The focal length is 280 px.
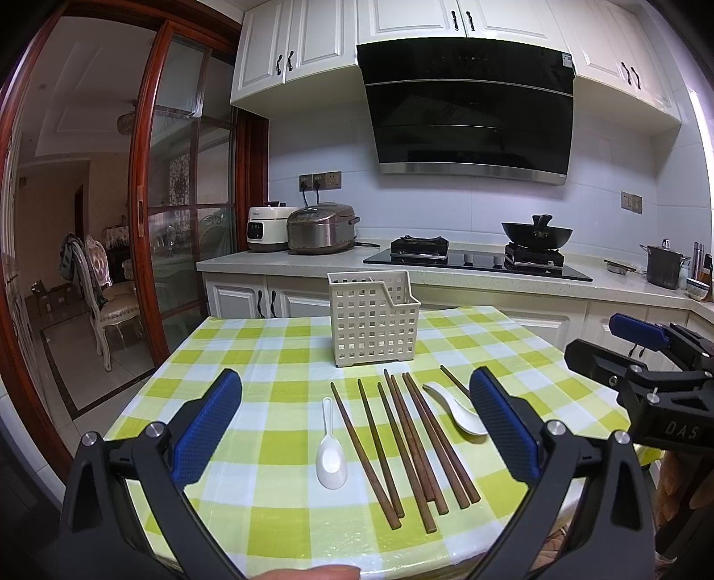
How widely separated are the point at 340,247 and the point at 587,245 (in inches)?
49.89

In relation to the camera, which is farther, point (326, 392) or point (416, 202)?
point (416, 202)

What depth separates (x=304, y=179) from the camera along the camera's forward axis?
1.457 metres

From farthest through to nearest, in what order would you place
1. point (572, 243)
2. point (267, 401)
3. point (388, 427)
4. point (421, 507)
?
point (572, 243) → point (267, 401) → point (388, 427) → point (421, 507)

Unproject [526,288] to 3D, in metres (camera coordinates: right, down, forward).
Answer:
(0.486, -0.014, 0.679)

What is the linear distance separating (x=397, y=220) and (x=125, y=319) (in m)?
2.112

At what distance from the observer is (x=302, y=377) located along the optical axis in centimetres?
42.8

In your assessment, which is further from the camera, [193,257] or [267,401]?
[193,257]

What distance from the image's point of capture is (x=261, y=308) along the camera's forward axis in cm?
105.0

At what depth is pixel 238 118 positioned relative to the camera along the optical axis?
1309mm

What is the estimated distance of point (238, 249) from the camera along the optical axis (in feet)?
5.091

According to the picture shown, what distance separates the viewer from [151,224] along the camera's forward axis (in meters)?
0.955

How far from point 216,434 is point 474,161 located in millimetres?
1287

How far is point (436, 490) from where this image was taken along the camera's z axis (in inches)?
8.34

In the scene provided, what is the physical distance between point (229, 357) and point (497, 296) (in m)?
0.712

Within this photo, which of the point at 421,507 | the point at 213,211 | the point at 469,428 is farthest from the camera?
the point at 213,211

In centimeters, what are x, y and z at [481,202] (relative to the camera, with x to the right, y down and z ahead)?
(60.4, -43.9, 117.9)

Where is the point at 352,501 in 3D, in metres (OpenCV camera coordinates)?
(-0.004, 0.199, 0.209)

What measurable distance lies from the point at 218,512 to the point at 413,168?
1.328m

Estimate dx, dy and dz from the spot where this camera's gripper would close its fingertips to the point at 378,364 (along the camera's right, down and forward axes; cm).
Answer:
(3.8, 8.8, 33.8)

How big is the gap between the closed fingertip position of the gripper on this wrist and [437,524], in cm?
19.3

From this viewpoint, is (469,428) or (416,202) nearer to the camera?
(469,428)

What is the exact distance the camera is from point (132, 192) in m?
0.817

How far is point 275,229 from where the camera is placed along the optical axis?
1.246 meters

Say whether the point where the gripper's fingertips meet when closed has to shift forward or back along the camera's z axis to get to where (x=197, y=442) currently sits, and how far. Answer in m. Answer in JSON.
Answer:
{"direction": "back", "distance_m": 0.061}

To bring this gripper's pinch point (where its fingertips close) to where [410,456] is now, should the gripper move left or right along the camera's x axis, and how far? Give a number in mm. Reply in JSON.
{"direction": "right", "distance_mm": 61}

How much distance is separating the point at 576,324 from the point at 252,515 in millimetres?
928
